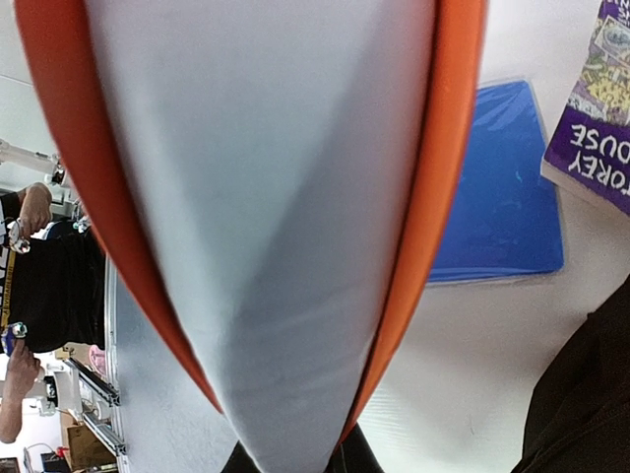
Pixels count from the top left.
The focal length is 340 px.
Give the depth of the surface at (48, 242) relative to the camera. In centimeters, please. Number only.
76.3
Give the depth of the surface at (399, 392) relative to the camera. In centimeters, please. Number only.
26.6
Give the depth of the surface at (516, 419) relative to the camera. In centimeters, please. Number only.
20.2
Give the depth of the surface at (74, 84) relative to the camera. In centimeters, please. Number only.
3.6
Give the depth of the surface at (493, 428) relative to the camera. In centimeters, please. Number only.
21.1
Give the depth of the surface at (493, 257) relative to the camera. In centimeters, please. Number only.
23.1
